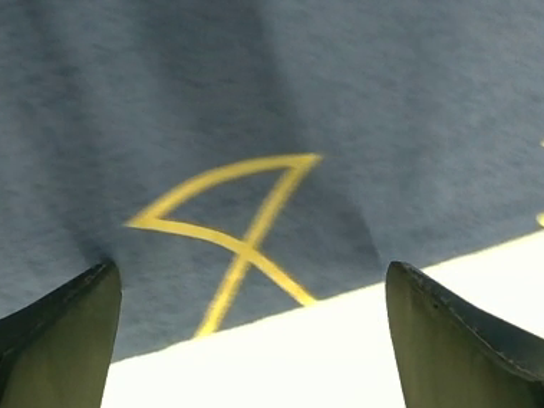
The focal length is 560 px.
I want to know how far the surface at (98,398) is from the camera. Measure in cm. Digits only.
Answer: 12.8
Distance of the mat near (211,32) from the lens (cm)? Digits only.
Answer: 11.6
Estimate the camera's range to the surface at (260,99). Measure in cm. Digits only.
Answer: 12.7
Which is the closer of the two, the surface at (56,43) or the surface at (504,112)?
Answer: surface at (56,43)
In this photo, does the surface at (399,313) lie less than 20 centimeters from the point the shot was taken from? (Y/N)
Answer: Y
